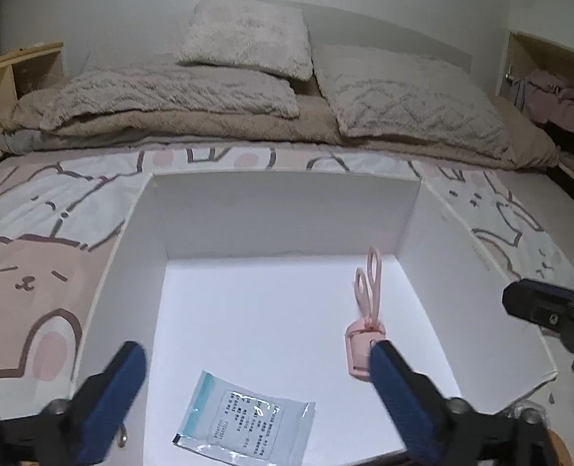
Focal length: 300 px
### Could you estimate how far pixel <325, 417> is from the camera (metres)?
about 0.209 metres

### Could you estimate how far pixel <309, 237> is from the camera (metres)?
about 0.345 metres

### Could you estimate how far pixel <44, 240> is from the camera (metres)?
about 0.334 metres

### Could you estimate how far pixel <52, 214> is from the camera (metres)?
about 0.379 metres

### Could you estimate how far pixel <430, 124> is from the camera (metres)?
about 0.744 metres

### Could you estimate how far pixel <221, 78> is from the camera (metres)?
about 0.679 metres

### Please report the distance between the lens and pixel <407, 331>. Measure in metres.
about 0.290 metres

